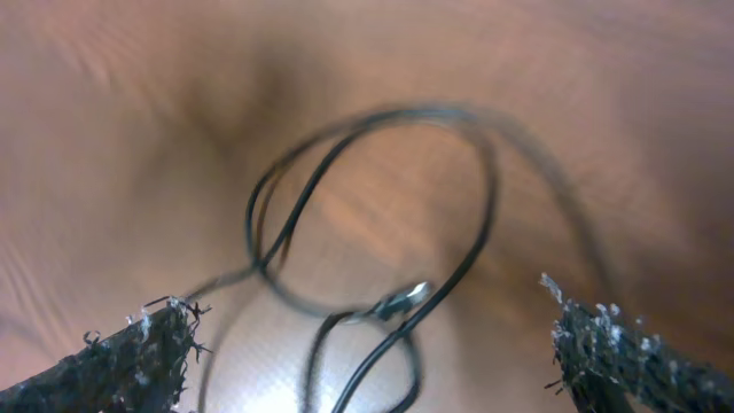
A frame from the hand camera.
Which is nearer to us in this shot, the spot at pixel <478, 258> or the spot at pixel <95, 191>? The spot at pixel <478, 258> sits closer.
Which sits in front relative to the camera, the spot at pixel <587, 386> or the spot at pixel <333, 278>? It looks like the spot at pixel <587, 386> is nearer.
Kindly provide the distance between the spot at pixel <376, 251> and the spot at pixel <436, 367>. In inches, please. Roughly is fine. 3 inches
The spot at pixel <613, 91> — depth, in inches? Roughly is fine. 9 inches.
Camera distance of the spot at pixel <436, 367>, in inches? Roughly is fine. Its depth is about 8 inches.
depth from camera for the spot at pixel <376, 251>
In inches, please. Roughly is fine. I'd estimate 9 inches.
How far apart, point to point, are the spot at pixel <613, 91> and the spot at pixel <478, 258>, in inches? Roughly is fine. Estimated: 5 inches.
